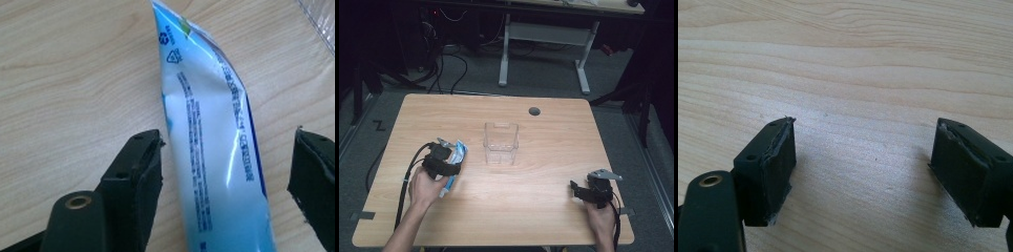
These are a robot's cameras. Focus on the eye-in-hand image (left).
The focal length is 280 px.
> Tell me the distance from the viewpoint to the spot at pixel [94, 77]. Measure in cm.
19 centimetres.
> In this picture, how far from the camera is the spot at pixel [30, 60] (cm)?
20 centimetres.
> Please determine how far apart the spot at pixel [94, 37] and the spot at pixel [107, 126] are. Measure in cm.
7 centimetres.
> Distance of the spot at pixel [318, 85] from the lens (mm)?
167 millimetres.
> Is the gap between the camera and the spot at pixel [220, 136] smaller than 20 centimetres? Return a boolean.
True
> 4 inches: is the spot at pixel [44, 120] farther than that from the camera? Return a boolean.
True
